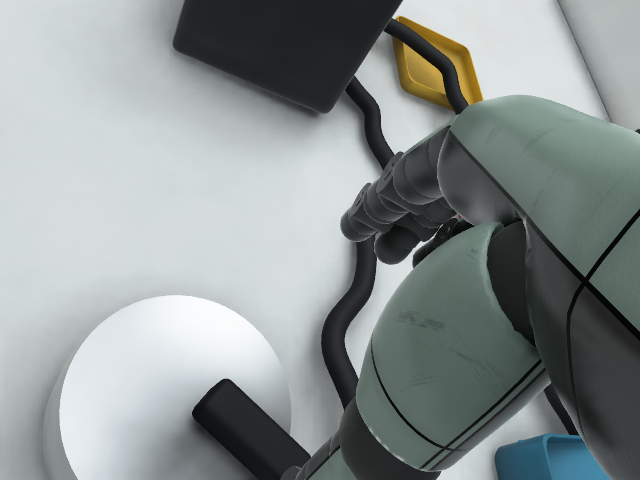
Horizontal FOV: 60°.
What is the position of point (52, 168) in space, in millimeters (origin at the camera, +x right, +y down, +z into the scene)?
(-169, -45, 348)

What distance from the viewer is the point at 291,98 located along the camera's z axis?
1.560 ft

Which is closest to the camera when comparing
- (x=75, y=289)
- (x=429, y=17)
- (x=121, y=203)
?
(x=75, y=289)

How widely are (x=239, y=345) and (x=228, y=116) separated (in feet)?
0.71

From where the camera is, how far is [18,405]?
27.6 cm

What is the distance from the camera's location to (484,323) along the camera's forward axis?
86 mm

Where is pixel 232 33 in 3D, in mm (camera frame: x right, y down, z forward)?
(-69, -162, 431)

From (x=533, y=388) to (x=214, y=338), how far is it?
8.88 inches

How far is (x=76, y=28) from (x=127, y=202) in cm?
15.3

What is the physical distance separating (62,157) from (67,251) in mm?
68

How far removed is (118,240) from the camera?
34.6 centimetres

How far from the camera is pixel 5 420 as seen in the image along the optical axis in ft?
0.89

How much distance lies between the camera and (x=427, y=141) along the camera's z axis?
0.15 meters

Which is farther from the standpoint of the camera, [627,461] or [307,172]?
[307,172]

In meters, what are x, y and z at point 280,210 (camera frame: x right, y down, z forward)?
(-0.030, -0.023, 0.424)

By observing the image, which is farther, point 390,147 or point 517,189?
point 390,147

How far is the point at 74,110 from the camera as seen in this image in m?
0.38

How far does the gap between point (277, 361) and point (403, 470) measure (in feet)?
0.69

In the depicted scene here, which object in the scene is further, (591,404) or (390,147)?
(390,147)

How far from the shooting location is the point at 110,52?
417 millimetres

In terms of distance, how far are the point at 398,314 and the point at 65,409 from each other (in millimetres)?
204

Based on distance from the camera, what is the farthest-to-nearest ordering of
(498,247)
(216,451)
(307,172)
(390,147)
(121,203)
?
(390,147) → (307,172) → (121,203) → (216,451) → (498,247)

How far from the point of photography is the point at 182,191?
1.272 feet
